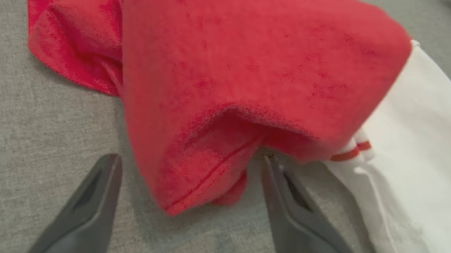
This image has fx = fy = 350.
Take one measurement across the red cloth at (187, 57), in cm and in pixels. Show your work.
Physical size ~ 14.0 cm
Edges: (38, 57), (407, 57)
Size in the image = 407 - 38 = 369 px
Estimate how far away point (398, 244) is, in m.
0.134
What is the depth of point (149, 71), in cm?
11.1
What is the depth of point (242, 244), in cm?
13.4
